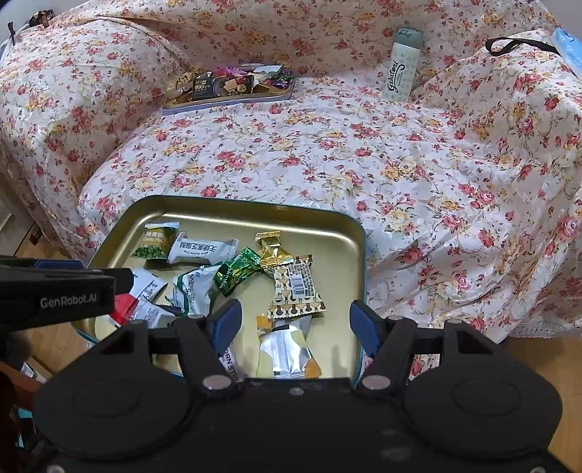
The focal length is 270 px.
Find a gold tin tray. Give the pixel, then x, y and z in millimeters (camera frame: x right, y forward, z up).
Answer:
[349,233], at (59, 313, 6)

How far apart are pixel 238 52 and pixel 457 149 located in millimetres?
594

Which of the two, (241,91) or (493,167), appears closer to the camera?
(493,167)

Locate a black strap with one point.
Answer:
(517, 44)

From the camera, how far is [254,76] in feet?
1.71

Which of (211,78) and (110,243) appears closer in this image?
(110,243)

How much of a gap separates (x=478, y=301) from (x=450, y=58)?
0.52 m

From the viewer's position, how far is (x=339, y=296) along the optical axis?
27.0 centimetres

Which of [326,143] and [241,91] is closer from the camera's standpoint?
[326,143]

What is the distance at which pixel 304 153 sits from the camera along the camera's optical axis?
0.41 meters

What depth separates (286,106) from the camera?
51.1 centimetres

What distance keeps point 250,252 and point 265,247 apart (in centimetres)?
1.8

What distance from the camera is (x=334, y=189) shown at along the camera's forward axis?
1.113 feet

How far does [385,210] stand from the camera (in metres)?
0.32

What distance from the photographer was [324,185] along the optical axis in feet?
1.14

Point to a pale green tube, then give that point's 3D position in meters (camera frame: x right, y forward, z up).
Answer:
[402,66], at (0.231, 0.485, 0.386)

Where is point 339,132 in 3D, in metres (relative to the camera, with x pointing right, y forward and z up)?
(0.071, 0.445, 0.185)

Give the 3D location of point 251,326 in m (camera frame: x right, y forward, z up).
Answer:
(-0.046, 0.252, -0.086)

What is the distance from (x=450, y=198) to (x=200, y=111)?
0.52 m

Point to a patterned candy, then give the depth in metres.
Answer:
(295, 287), 0.254 metres

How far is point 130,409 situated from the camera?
0.04m
